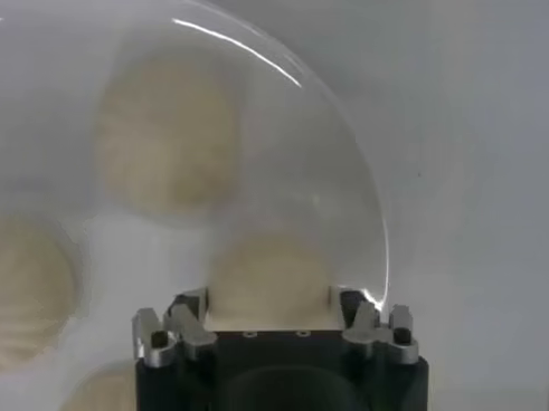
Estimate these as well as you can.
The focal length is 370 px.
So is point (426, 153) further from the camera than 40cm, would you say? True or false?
False.

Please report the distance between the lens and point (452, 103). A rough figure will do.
26cm.

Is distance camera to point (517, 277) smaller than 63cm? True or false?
True.

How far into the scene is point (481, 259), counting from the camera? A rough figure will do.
28cm.

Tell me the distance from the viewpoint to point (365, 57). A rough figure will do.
24cm.

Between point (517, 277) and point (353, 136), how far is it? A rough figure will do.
17cm.

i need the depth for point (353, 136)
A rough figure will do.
24cm.

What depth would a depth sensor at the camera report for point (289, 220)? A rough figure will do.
24cm.

